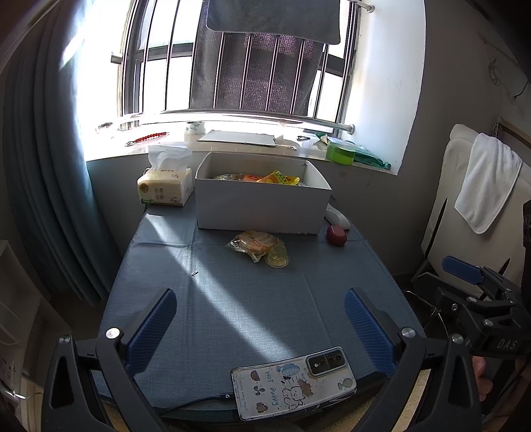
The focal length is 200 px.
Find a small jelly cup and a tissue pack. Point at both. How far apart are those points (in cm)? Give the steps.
Small jelly cup: at (277, 256), depth ≈ 39.2 cm
Tissue pack: at (165, 189), depth ≈ 47.6 cm
Offset in the image plane ≈ 31.7 cm
Depth offset = 47.6 - 39.2 = 8.4 cm
Total distance = sqrt(offset in the image plane^2 + depth offset^2) = sqrt(31.7^2 + 8.4^2) = 32.8 cm
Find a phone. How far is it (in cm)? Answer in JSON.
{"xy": [294, 382], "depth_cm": 20.4}
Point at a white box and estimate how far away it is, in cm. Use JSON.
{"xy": [262, 206], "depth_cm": 42.1}
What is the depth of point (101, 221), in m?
0.55
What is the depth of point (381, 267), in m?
0.41
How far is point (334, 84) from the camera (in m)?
0.87
